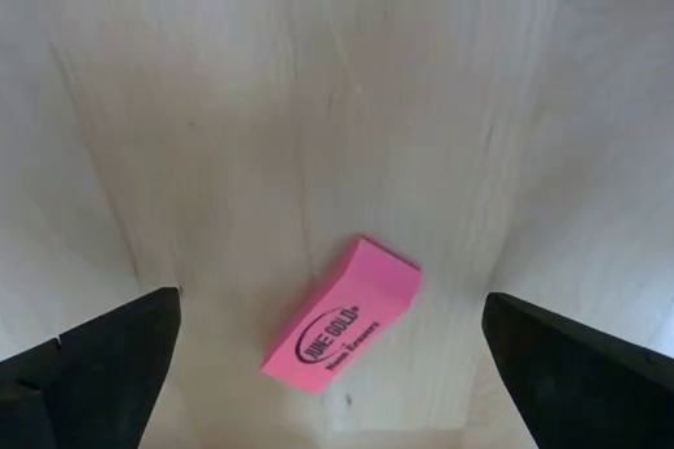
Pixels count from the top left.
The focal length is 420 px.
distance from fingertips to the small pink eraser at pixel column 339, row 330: 6 mm
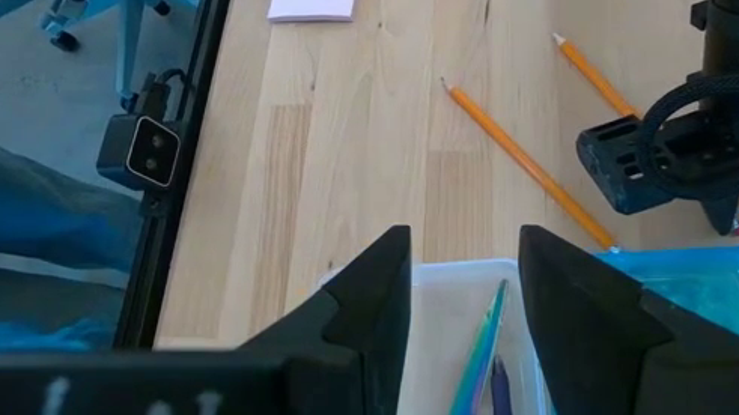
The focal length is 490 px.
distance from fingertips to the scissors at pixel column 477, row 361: 212 mm
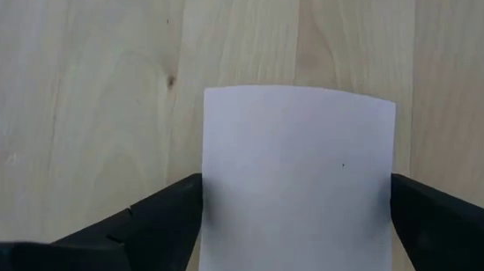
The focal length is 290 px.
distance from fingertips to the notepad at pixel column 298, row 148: 25 mm
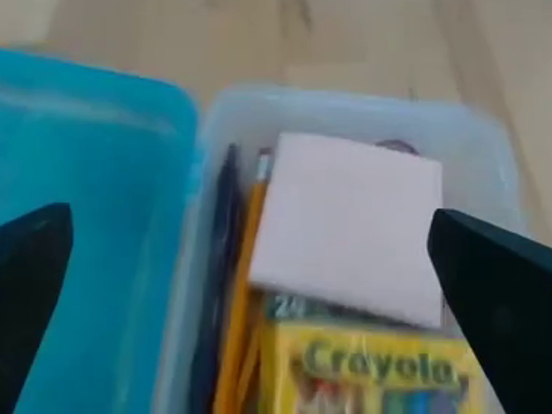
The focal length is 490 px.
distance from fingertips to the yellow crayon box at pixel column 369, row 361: 77 mm
